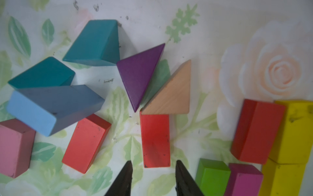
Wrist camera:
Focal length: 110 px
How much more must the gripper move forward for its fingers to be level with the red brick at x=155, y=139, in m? 0.025 m more.
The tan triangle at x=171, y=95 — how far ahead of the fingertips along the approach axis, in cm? Roughly 2.2 cm.
